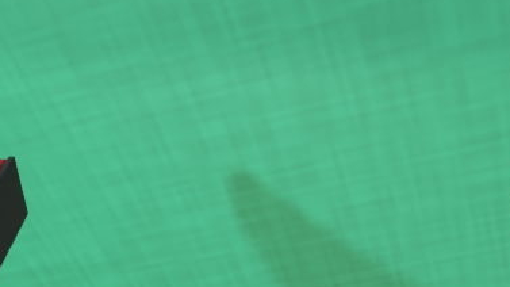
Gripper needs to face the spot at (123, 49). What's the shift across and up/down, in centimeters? Left by 4.0 cm / up by 0.4 cm.
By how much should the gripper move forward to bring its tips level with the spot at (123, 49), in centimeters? Approx. 5.3 cm.
